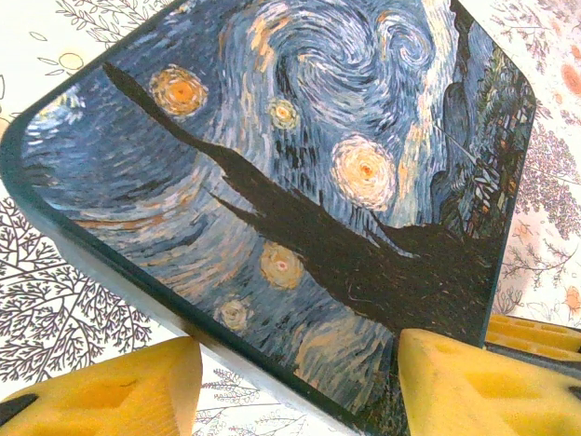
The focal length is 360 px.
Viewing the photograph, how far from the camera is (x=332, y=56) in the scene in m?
0.11

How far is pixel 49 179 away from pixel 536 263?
0.30m

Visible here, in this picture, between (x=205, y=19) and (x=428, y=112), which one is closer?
(x=205, y=19)

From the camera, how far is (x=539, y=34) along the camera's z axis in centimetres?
37.8

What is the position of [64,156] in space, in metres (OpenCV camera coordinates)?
(-0.044, -0.012, 0.070)

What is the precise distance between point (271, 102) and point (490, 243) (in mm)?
88

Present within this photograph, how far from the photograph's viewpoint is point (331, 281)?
0.298 ft

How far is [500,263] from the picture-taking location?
0.407 feet

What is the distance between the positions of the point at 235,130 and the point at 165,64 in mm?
22

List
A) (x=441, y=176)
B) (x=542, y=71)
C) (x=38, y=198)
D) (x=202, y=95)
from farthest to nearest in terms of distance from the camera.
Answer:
(x=542, y=71) > (x=441, y=176) > (x=202, y=95) > (x=38, y=198)

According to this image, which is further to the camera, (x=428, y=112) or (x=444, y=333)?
(x=428, y=112)

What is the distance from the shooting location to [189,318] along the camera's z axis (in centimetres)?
7.4

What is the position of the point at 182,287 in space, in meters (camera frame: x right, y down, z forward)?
(-0.022, 0.014, 0.074)

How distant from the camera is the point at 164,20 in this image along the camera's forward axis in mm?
88

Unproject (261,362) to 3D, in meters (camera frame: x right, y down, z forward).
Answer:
(-0.006, 0.031, 0.078)

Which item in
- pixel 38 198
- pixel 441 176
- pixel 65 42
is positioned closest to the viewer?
pixel 38 198

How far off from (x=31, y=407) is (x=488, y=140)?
158mm

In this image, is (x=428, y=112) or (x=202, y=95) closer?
(x=202, y=95)

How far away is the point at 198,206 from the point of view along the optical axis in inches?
3.14

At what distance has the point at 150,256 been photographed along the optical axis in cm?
7.3

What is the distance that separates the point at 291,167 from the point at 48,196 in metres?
0.05

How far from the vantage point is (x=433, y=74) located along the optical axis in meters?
0.13

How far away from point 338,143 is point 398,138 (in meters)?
0.03
